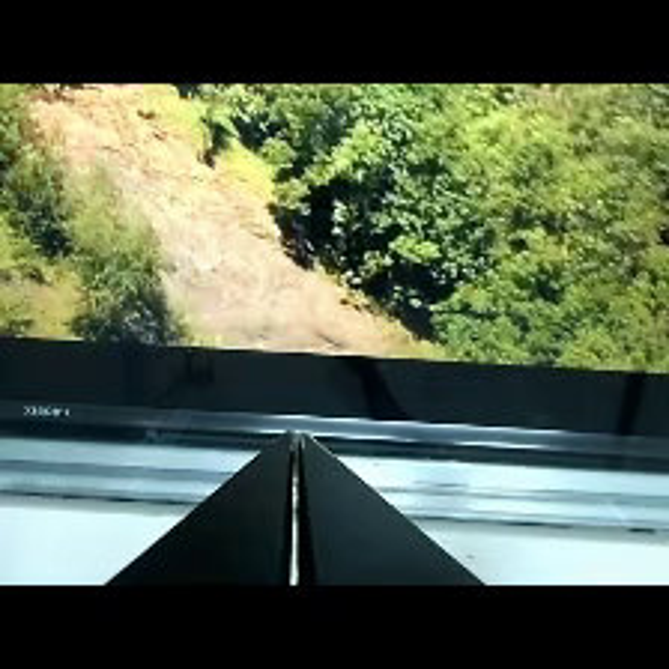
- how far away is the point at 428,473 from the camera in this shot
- ~445 mm.
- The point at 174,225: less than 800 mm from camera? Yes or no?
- Yes.
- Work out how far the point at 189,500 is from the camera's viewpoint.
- ~459 mm.
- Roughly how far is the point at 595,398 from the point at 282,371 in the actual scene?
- ~196 mm.
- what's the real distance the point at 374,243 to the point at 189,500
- ~209 mm.
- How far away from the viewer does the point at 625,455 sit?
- ~436 mm.
